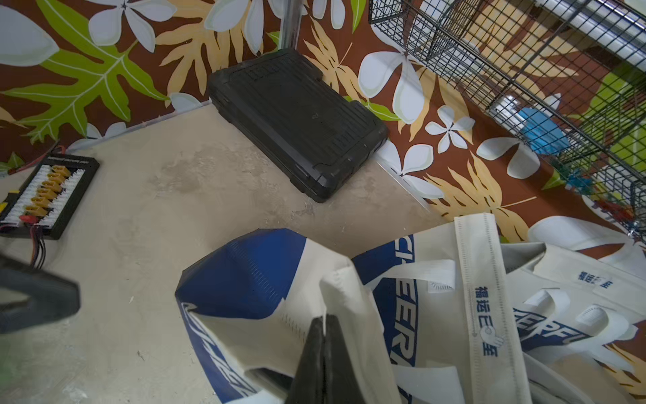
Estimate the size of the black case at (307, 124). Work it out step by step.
True size ≈ 36.0 cm
Endpoints: (242, 62), (356, 170)
Size in pixels = √((356 − 242)² + (170 − 62)²) = 157 px
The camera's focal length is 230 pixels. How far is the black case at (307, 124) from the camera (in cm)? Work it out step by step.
Depth = focal length × true size / size in pixels = 230 × 36.0 / 157 = 52.7 cm
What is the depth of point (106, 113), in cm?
45.4
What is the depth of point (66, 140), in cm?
43.6
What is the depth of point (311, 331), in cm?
8.3
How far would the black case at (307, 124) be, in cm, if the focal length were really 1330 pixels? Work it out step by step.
Depth = focal length × true size / size in pixels = 1330 × 36.0 / 157 = 305.0 cm
